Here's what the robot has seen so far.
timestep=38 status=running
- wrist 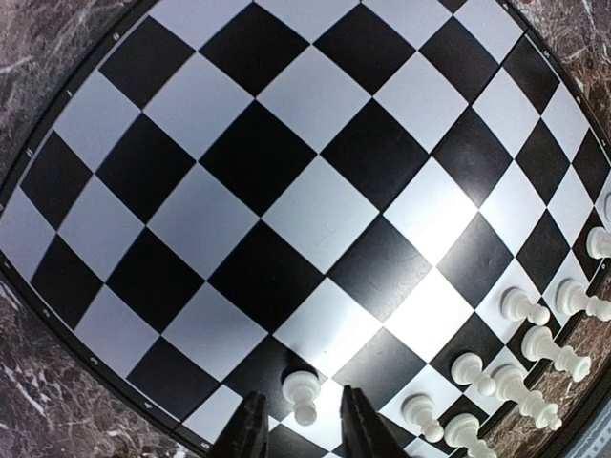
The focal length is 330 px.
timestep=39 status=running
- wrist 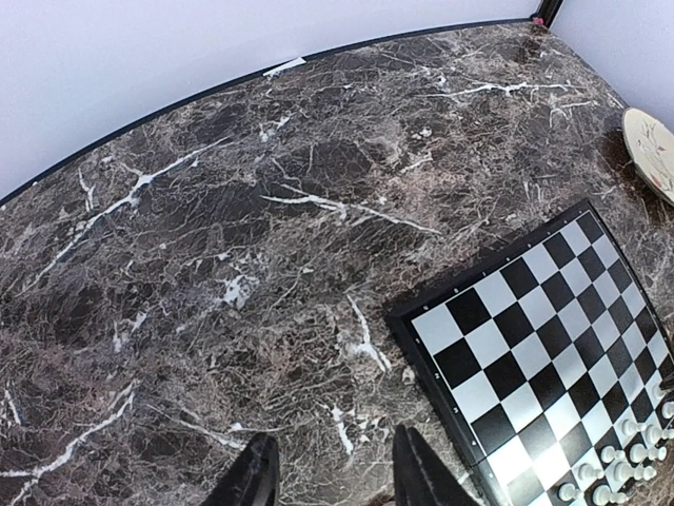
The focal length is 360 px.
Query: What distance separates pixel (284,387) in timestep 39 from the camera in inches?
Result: 10.6
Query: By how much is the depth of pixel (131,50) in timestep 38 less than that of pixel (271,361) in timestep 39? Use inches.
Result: 6.7
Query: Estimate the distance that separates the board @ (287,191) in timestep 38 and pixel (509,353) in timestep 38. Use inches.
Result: 5.3
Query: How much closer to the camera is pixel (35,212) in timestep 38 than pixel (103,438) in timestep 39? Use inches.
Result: 5.0
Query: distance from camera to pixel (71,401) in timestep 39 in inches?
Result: 9.8
